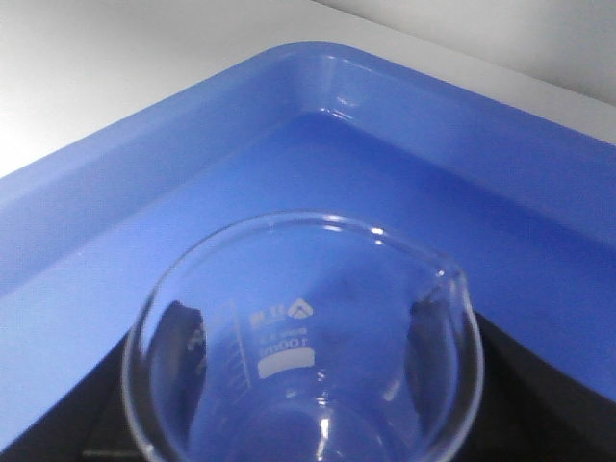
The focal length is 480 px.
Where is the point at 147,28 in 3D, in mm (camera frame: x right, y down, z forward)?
(-110, -128, 329)

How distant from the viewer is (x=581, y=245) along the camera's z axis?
0.193m

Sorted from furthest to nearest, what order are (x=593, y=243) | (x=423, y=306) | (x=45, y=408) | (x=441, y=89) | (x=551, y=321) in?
(x=441, y=89)
(x=593, y=243)
(x=551, y=321)
(x=45, y=408)
(x=423, y=306)

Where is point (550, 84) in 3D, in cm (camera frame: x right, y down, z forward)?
(14.8, -8.0, 29.3)

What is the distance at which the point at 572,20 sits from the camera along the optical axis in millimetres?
276

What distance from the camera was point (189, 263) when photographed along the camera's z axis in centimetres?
10.6

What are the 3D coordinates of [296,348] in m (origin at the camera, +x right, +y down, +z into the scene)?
(-0.003, 0.033, 0.119)

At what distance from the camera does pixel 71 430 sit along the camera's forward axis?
0.068 m

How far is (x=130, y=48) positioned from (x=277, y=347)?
0.257 m

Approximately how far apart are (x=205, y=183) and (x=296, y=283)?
0.116 metres

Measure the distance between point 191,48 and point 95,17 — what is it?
0.085 m

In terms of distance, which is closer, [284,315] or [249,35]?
[284,315]

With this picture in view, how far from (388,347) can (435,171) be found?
0.132m

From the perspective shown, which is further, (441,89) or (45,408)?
(441,89)

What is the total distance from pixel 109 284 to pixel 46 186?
0.040 metres

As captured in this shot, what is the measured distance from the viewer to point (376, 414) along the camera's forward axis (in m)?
0.110

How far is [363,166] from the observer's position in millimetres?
225

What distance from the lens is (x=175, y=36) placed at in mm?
322

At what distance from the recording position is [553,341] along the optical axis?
162mm

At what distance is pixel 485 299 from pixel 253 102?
135mm

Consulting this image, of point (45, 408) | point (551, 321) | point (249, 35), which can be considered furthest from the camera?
point (249, 35)

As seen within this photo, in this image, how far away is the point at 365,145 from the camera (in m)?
0.236

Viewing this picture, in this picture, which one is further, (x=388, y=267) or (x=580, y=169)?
(x=580, y=169)
